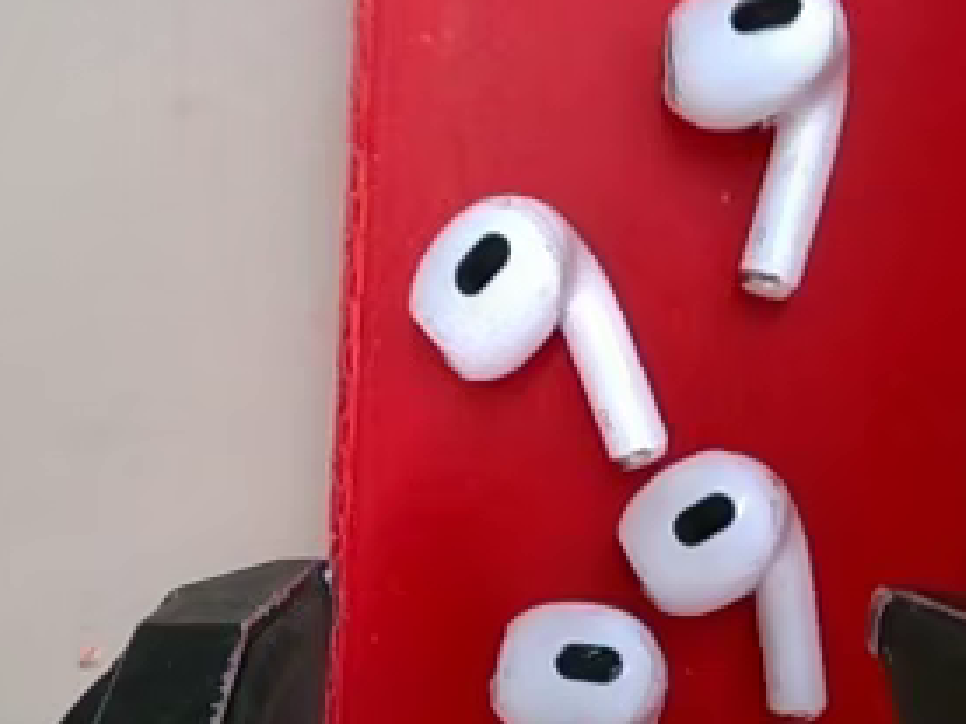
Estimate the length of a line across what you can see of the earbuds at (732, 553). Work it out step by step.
Physical size ≈ 2.6 cm
Opposite edges: (654, 475), (820, 641)
Apparent size = sqrt((820 - 654)^2 + (641 - 475)^2) = 235 px
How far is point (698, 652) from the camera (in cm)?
15.0
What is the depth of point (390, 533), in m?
0.147
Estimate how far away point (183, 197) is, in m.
0.143
